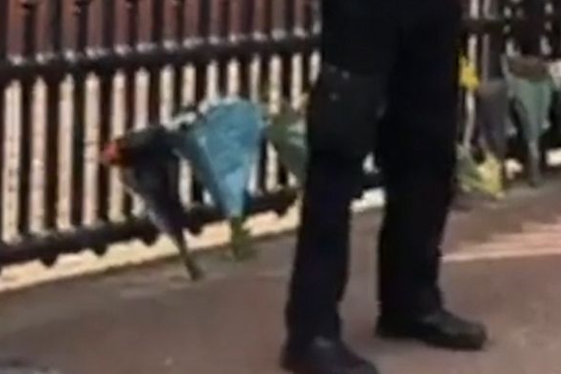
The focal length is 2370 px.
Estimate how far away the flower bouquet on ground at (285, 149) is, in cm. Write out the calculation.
Endpoints: (291, 106), (295, 184)
True span: about 24.3 cm
Apparent span = sqrt((295 - 291)^2 + (184 - 106)^2) = 78 px
Distance from the camera = focal length * true span / apparent span = 2370 * 24.3 / 78 = 738.3 cm
